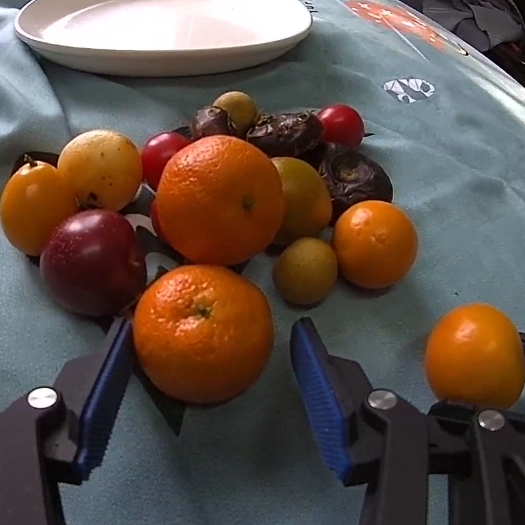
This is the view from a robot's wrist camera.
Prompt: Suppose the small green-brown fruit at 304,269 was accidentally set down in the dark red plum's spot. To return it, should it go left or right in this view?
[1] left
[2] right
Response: [2] right

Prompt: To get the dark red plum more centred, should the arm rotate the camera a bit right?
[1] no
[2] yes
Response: [1] no

